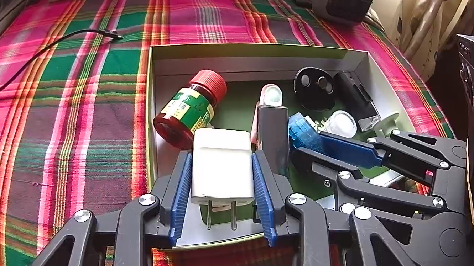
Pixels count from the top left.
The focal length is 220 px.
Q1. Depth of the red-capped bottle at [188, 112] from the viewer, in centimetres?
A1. 13.6 centimetres

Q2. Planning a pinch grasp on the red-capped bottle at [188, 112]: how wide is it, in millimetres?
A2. 28 millimetres

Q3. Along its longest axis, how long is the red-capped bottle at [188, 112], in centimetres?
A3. 6.1 centimetres

